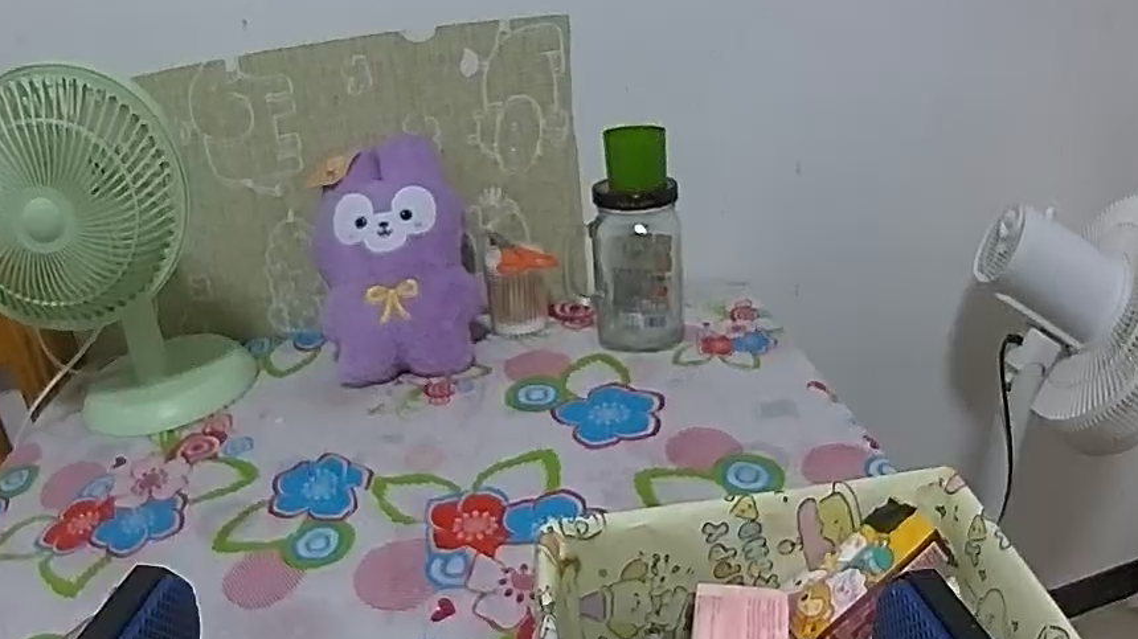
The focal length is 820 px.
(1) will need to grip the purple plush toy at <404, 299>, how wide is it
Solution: Roughly 12.5cm
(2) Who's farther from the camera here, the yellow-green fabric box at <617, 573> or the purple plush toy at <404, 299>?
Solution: The purple plush toy
